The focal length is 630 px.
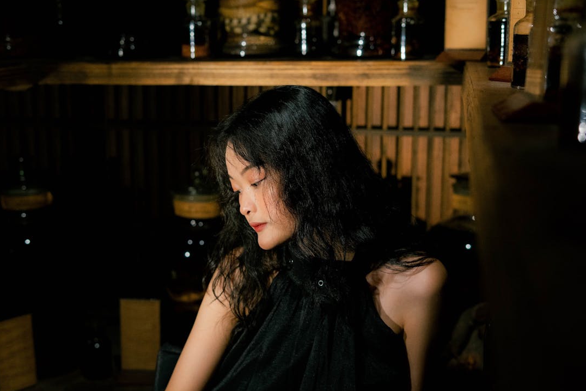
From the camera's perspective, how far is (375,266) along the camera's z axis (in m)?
1.54

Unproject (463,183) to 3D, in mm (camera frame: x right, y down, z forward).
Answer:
(569, -41, 2098)

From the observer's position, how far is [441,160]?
242 cm

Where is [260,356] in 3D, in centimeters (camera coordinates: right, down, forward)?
(-8, 41, 159)

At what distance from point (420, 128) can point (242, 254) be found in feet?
3.54

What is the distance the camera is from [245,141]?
1.39 meters

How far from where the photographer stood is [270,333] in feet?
5.24

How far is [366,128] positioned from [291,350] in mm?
1149

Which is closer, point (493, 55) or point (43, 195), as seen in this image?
point (493, 55)

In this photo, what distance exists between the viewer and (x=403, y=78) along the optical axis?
1.82 metres

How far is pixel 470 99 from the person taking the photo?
1.02m

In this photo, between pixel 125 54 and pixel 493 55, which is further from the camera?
pixel 125 54

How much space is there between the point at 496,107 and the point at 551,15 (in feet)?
0.46

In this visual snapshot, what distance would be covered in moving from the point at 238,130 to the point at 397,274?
51 cm

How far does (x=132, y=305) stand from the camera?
7.07 feet

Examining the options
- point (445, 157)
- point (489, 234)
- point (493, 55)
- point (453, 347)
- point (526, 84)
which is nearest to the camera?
point (489, 234)

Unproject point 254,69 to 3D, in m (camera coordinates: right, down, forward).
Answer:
(-0.11, -0.37, 1.86)

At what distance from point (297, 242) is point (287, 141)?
255mm

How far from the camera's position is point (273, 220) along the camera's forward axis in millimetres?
1419

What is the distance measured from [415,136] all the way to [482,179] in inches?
76.4

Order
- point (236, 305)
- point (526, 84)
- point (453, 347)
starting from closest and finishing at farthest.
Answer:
1. point (526, 84)
2. point (236, 305)
3. point (453, 347)

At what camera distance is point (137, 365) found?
85.8 inches
